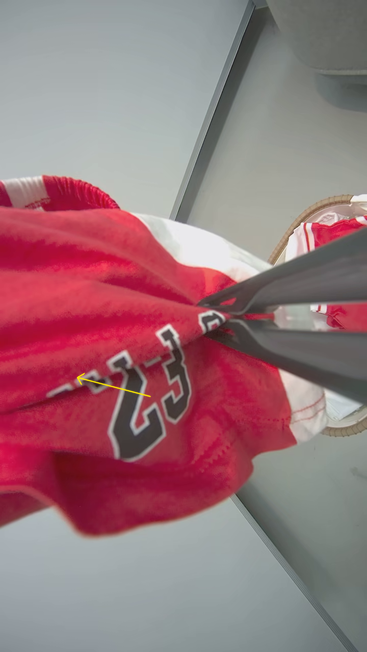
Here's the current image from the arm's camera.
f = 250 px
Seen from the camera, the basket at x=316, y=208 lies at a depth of 329 mm.
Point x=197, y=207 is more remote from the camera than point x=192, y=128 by 131 mm.
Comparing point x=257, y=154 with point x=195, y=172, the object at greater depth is point x=195, y=172.
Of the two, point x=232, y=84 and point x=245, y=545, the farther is point x=232, y=84.
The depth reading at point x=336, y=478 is 459 mm.
